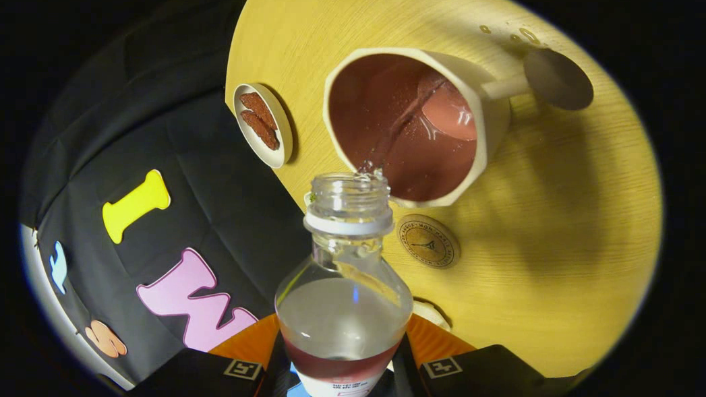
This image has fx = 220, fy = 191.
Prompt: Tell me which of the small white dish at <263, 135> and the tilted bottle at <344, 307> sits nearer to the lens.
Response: tilted bottle

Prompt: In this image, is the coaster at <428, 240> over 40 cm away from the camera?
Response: No.

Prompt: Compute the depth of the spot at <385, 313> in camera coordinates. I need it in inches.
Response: 3.0

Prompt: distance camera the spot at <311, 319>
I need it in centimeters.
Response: 7.5

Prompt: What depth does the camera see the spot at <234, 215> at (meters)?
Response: 0.582

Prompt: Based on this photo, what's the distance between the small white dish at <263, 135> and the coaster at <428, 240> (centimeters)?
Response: 36.7

